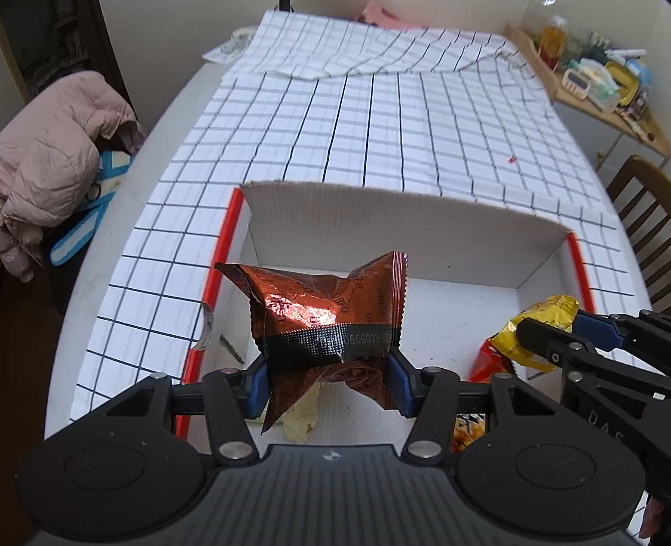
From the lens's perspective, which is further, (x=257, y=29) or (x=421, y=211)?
(x=257, y=29)

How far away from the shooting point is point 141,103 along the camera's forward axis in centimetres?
90.9

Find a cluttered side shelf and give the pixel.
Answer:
(601, 81)

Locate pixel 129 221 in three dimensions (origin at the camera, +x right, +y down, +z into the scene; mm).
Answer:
(-249, -64, 330)

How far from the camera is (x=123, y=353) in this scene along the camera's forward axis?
0.835 ft

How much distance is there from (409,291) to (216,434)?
10.20 inches

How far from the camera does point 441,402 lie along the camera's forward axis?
79 millimetres

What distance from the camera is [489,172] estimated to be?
402 mm

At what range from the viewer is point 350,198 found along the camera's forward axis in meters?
0.23

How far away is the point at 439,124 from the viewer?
44.9cm

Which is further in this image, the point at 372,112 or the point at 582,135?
the point at 582,135

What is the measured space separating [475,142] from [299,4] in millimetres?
675

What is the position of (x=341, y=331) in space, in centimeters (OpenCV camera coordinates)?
(0.2, 2.3, 12.3)

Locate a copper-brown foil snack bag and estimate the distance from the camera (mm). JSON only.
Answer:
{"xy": [329, 311], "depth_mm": 128}

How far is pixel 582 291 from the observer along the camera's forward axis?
0.20 m

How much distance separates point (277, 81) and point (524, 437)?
57.8cm

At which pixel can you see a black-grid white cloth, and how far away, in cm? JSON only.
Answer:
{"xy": [376, 120], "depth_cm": 44.0}

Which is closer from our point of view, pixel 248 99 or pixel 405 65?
pixel 248 99

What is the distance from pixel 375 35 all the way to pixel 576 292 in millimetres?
689

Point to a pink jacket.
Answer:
[46,164]

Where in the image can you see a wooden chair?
(647,211)

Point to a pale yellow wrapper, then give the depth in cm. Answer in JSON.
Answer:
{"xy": [301, 415], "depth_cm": 22.8}

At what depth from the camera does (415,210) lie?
231mm
